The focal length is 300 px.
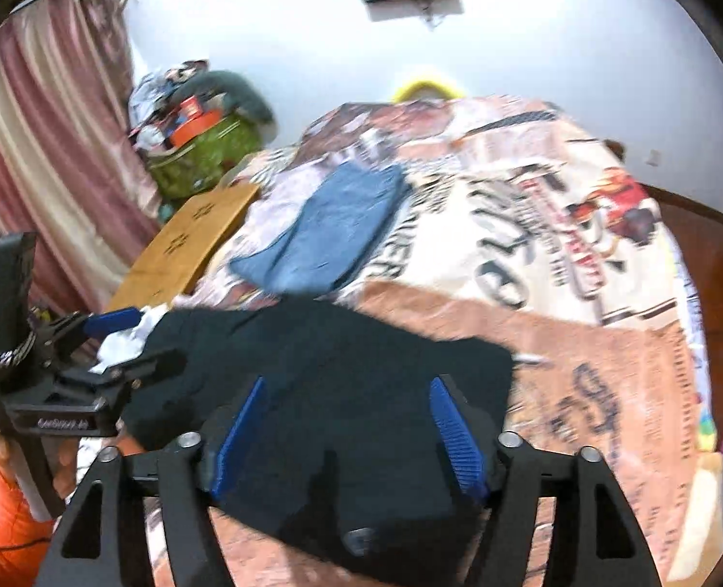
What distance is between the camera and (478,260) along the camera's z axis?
0.318 m

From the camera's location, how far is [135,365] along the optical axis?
0.121 m

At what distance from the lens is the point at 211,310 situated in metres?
0.385

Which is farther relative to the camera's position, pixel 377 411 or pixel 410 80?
pixel 410 80

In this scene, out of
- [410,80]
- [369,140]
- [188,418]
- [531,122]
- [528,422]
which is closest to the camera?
[528,422]

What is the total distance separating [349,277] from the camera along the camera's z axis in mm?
388

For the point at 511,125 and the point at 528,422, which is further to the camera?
the point at 511,125

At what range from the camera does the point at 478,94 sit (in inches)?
42.33

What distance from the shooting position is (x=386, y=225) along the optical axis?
1.465 feet

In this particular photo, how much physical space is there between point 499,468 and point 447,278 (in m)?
0.271

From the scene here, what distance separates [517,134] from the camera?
457 mm

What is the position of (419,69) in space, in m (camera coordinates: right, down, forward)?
(0.276, -1.026, 1.066)

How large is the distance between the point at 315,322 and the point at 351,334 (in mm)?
47

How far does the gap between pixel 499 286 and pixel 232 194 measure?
763 mm

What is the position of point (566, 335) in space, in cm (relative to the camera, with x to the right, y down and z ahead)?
(21.5, 4.1, 25.7)

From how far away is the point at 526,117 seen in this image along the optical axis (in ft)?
1.482

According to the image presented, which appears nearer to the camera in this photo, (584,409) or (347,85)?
(584,409)

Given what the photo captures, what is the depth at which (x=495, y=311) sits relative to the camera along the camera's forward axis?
292 millimetres

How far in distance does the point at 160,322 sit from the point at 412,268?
14.73 inches

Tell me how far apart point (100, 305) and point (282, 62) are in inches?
62.23

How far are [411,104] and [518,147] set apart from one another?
1.058 feet

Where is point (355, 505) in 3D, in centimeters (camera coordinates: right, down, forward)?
(-0.2, 14.0, 16.1)

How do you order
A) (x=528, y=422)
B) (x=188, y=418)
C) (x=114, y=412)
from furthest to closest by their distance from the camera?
(x=188, y=418)
(x=528, y=422)
(x=114, y=412)
